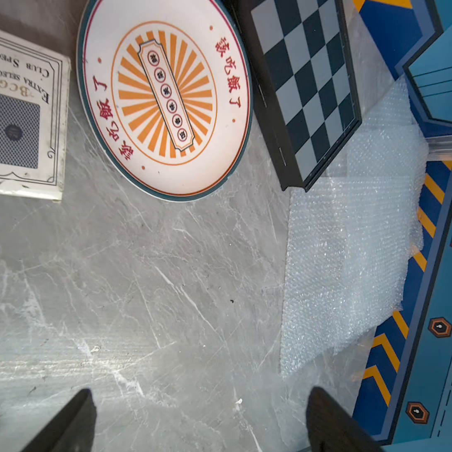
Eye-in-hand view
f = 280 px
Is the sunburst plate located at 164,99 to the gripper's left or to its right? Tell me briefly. Left!
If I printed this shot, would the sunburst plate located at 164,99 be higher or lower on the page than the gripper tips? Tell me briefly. In the shot, the sunburst plate located at 164,99 appears higher than the gripper tips.
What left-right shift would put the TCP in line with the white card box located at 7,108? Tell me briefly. 124 millimeters left, more or less.
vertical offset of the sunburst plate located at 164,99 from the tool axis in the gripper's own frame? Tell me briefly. Moving 84 millimeters up aligns it.
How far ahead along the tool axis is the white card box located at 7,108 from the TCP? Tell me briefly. The white card box located at 7,108 is 132 millimeters ahead.
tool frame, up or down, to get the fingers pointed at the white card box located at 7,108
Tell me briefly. Move the gripper up.
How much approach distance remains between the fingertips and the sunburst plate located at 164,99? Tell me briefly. 220 millimeters along the approach axis.
